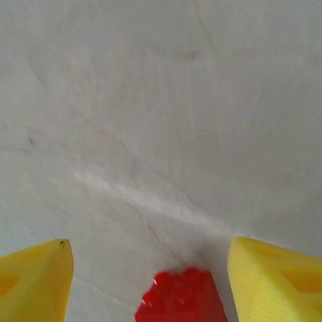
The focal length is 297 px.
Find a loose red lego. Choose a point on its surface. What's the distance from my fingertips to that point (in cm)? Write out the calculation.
Where the fingertips would meet: pixel (149, 254), depth ≈ 9.3 cm
Loose red lego: pixel (180, 303), depth ≈ 13.2 cm
Ahead = object depth - fingertip depth = 13.2 - 9.3 = 3.9 cm
Right of the fingertips ≈ 1.4 cm
Down from the fingertips ≈ 3.7 cm
Distance = √(ahead² + right² + down²) = √(3.9² + 1.4² + 3.7²) = 5.6 cm
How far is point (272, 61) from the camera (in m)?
0.125
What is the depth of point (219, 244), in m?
0.146
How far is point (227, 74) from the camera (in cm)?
13.3
